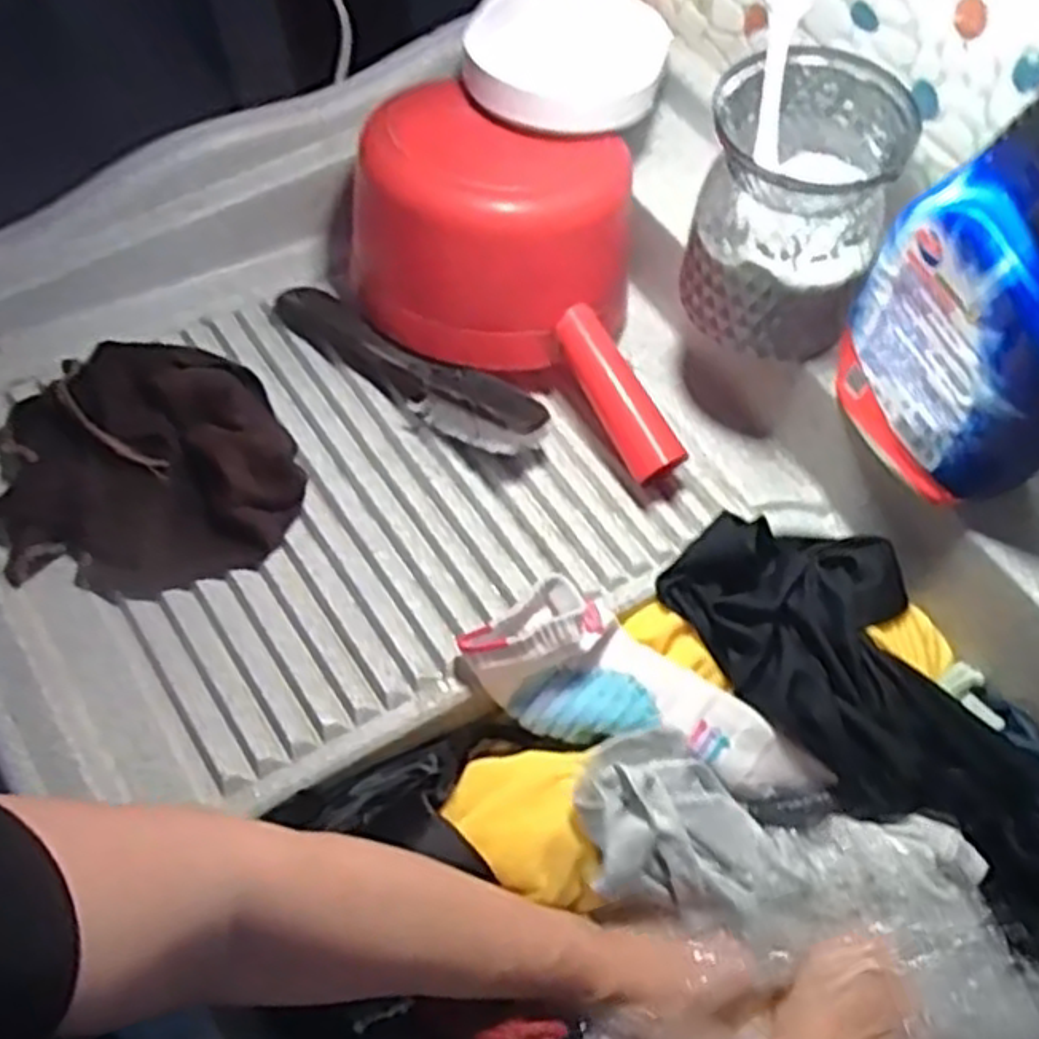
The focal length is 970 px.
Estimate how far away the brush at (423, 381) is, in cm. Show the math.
Edge pixels: (272, 308), (541, 442)
Physical span parallel to the image plane ~ 18.8 cm
Apparent span = sqrt((541 - 272)**2 + (442 - 308)**2) = 301 px
Distance from the camera = focal length * physical span / apparent span = 970 * 18.8 / 301 = 60.6 cm
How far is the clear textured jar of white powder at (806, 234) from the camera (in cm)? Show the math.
Edge pixels: (840, 50), (730, 349)
Physical span parallel to the image plane ~ 17.6 cm
Apparent span = sqrt((840 - 730)**2 + (349 - 50)**2) = 319 px
Distance from the camera = focal length * physical span / apparent span = 970 * 17.6 / 319 = 53.5 cm
